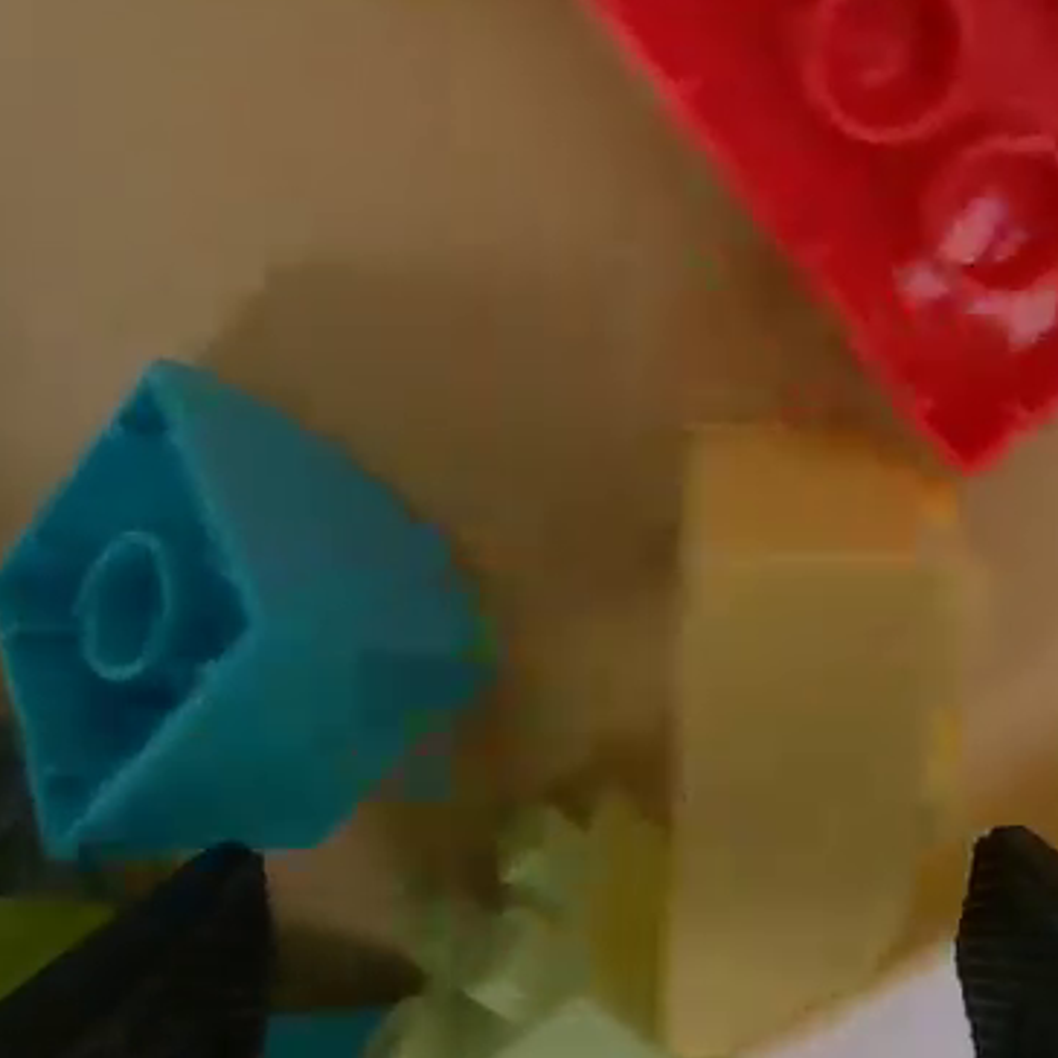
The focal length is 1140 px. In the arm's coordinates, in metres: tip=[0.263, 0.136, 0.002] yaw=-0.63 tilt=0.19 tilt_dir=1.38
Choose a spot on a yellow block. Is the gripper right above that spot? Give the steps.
Yellow block: at (809, 722)
Where the gripper would land: (641, 729)
Error right in the picture ≈ 0.015 m
Error up in the picture ≈ 0.017 m
Picture right, in the arm's axes = (cos(yaw), sin(yaw)) = (cos(-0.63), sin(-0.63)) = (0.808, -0.589)
Picture up, in the arm's axes = (-sin(yaw), cos(yaw)) = (0.589, 0.808)
Move = error right · picture right + error up · picture up = 0.015 · (0.808, -0.589) + 0.017 · (0.589, 0.808) = (0.022, 0.005) m
Target = tip + move = (0.263, 0.136) + (0.022, 0.005) = (0.285, 0.141) m
Distance to move = √(0.022² + 0.005²) = 0.023 m
Lined up (within 0.02 m)? 0.023 ≥ 0.02, so no
